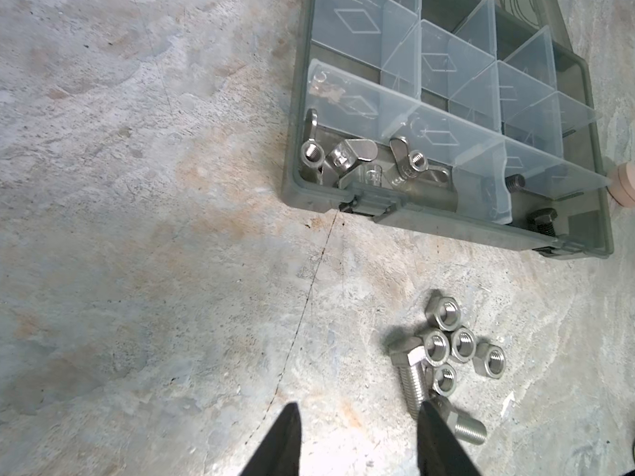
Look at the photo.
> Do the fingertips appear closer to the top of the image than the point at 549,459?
yes
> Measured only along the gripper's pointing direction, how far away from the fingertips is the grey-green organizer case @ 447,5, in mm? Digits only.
271
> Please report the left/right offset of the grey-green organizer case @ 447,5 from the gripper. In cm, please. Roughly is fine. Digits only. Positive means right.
8
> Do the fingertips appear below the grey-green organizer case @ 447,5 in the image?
yes
